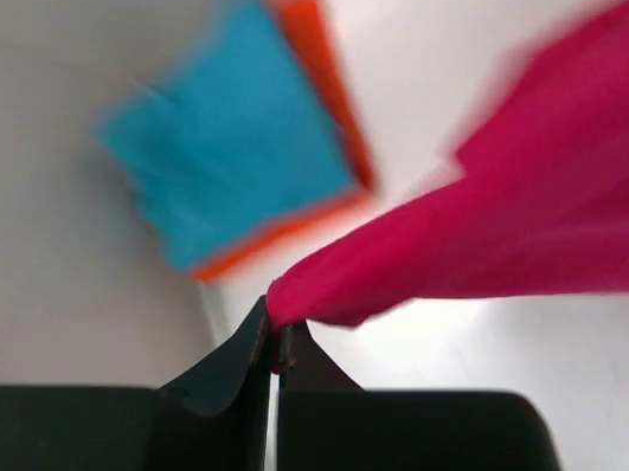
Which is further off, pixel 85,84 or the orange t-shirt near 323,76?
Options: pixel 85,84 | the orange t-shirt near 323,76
pixel 85,84
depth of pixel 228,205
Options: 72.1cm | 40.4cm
40.4cm
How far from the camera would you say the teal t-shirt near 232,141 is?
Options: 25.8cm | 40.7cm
40.7cm
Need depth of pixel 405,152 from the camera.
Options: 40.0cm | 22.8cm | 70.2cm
40.0cm
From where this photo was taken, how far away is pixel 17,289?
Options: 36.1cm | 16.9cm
36.1cm
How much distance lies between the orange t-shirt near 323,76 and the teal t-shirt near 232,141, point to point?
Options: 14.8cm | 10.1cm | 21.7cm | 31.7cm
10.1cm
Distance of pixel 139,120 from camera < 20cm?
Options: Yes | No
No
